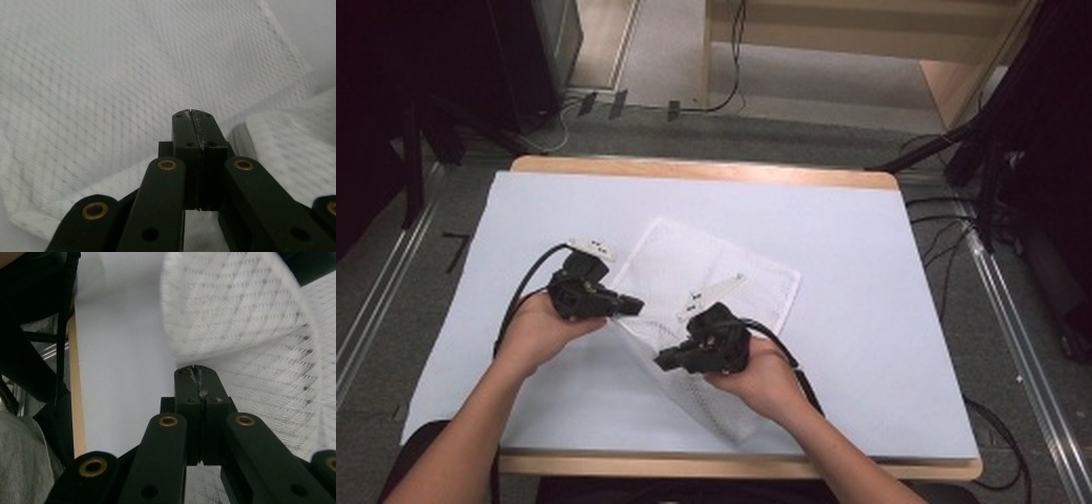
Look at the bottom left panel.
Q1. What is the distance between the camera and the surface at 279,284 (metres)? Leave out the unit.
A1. 0.121

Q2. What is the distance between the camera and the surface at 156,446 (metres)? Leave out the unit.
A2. 0.061

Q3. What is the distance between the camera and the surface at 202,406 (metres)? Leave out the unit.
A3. 0.082

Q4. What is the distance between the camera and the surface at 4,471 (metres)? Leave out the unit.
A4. 0.216

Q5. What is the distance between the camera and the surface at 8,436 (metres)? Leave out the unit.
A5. 0.242

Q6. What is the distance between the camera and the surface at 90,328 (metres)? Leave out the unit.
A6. 0.251

